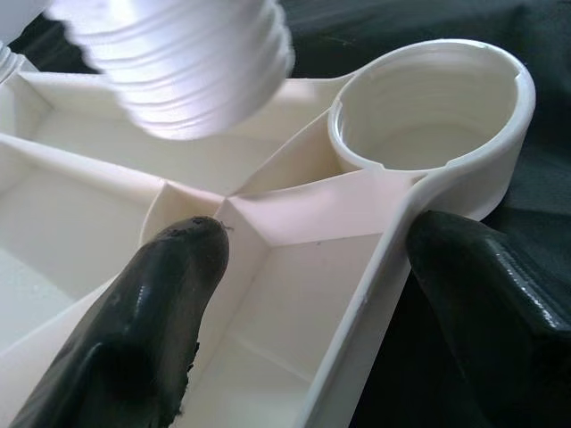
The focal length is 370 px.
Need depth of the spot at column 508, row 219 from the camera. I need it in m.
About 0.116 metres.

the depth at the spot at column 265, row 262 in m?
About 0.149 metres.

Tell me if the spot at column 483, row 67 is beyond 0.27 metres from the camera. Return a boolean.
False

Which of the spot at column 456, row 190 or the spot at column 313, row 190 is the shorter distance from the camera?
The spot at column 456, row 190.

